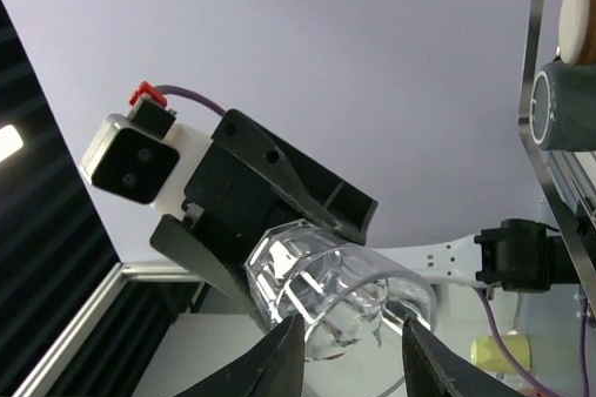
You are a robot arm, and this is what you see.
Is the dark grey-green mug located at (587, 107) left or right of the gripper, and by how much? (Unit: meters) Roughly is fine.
Right: 0.21 m
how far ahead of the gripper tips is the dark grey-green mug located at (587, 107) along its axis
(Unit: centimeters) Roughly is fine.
Approximately 28 cm
